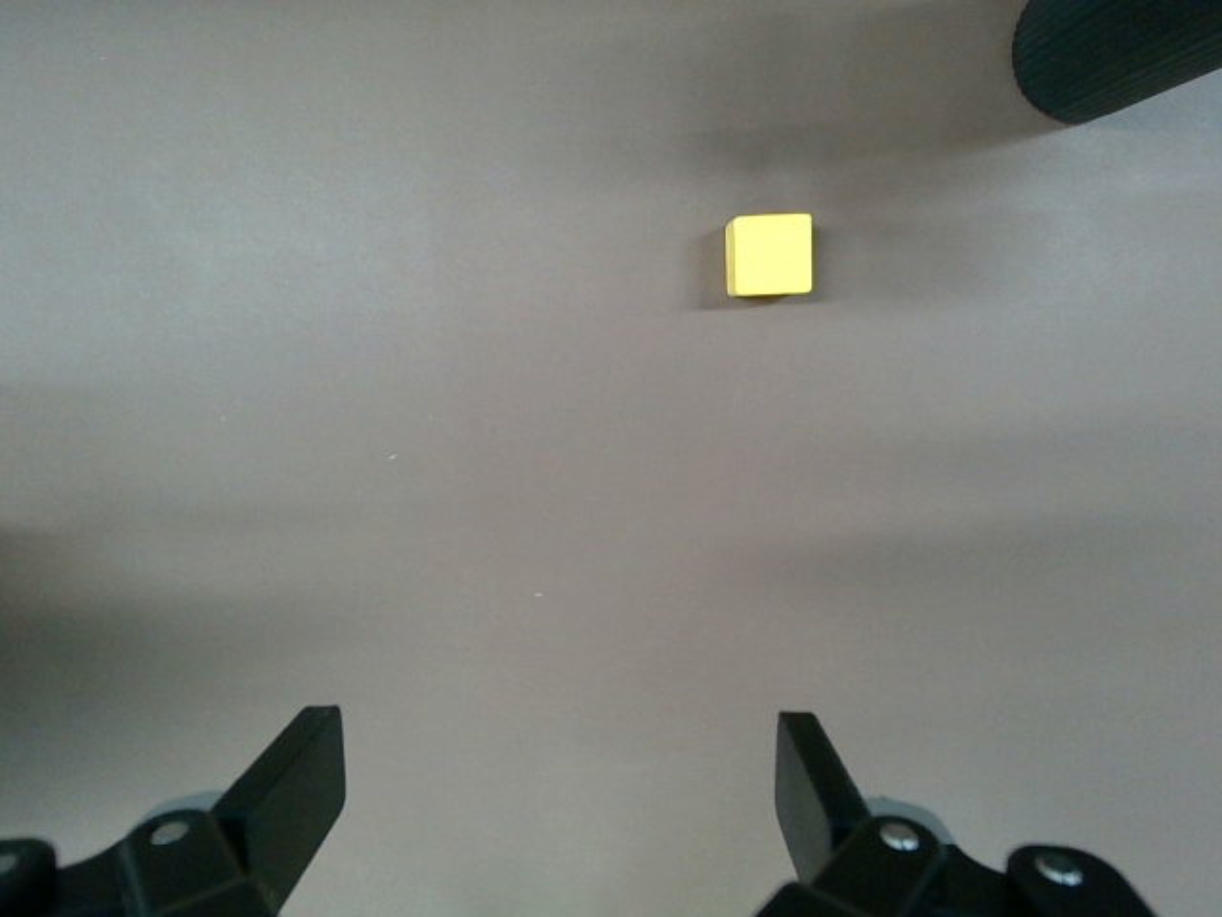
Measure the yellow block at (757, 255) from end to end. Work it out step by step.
True size ≈ 5.4 cm
Endpoints: (726, 255), (812, 255)
Size in pixels = 812 − 726 = 86 px
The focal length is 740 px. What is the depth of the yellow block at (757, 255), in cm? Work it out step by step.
Depth = focal length × true size ÷ size in pixels = 740 × 5.4 ÷ 86 = 46.5 cm
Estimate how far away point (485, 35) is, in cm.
49.7
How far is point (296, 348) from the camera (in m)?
0.54
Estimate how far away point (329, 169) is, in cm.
51.7
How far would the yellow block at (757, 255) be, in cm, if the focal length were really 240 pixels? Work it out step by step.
Depth = focal length × true size ÷ size in pixels = 240 × 5.4 ÷ 86 = 15.1 cm
